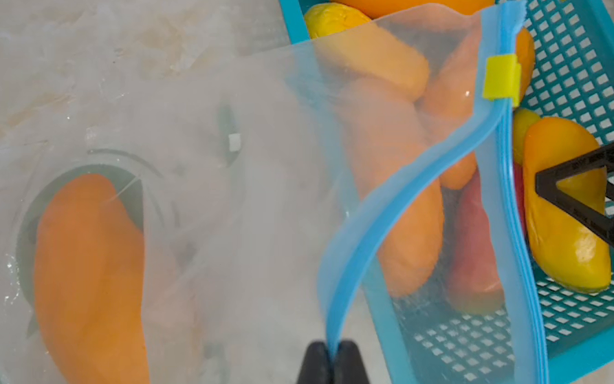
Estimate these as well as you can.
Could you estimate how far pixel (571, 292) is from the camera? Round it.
14in
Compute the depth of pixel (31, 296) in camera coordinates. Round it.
13in
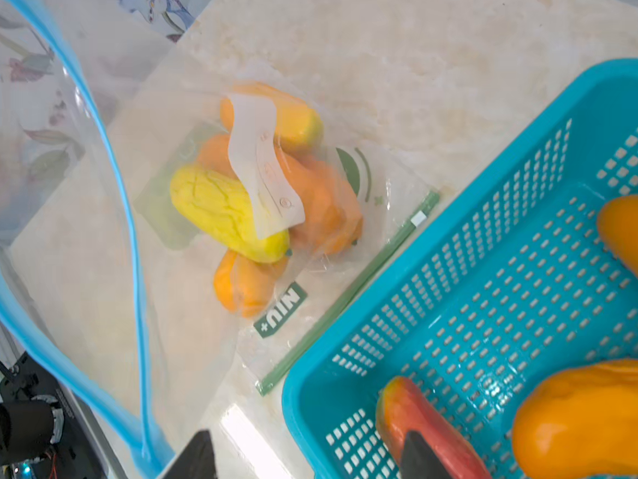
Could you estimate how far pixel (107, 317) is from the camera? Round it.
18in
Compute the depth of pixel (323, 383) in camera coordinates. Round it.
11in
